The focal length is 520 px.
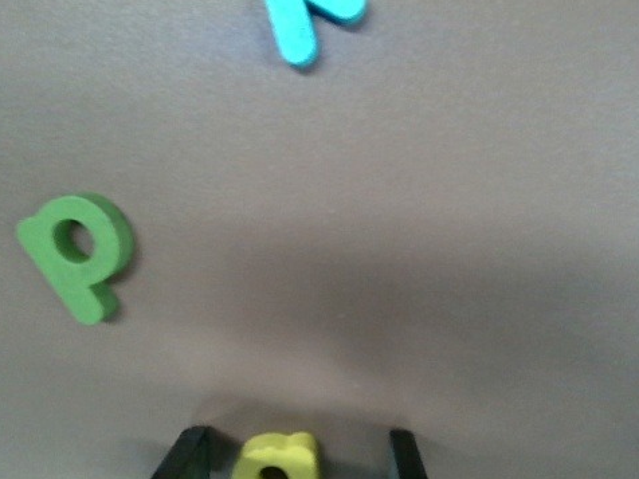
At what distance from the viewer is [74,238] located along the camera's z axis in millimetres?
142

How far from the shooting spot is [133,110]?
13.6cm

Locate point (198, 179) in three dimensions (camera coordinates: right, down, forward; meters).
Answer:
(-0.032, -0.016, 0.139)

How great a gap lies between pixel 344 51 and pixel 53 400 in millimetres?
129

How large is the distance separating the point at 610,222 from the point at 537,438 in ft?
0.214

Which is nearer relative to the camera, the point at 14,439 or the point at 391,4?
the point at 391,4

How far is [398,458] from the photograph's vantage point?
134 mm

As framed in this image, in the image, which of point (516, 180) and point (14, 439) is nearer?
point (516, 180)

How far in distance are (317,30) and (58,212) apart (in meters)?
0.080

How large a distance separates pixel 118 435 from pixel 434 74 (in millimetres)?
136

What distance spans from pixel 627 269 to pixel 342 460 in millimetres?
97

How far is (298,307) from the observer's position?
14.3cm

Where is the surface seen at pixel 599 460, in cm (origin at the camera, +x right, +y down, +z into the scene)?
(8.3, 6.5, 14.7)

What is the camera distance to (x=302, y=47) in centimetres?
12.4

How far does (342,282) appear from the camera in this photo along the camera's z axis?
0.141 metres

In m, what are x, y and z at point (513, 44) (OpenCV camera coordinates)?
(0.048, -0.048, 0.128)

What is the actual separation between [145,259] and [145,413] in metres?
0.047

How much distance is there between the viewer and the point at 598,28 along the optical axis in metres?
0.126

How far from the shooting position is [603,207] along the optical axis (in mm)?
134

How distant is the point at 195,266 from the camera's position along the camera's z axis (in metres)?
0.143

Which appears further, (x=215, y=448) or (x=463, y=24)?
(x=215, y=448)
